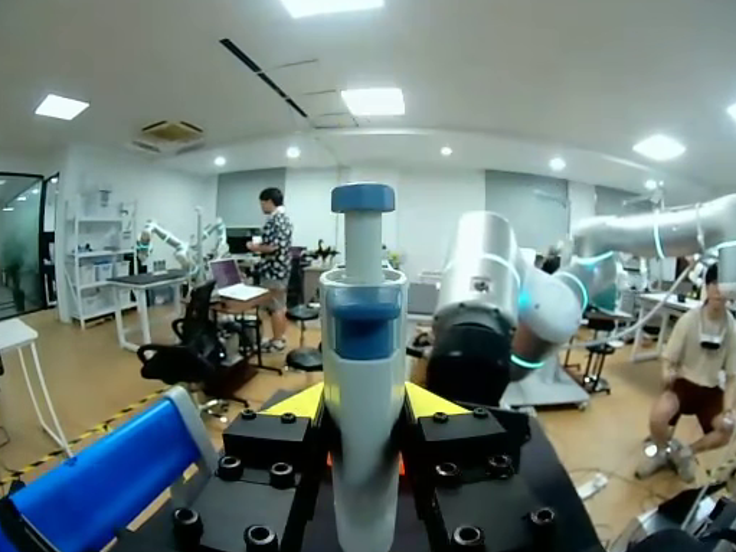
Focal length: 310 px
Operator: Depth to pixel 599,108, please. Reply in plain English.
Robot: Approximately 2.05 m.
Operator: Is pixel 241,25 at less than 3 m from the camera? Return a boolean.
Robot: True
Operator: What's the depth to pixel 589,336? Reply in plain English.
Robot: 3.45 m from the camera.
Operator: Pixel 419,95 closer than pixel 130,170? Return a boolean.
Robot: True
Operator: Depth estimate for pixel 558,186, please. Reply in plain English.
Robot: Approximately 4.80 m.
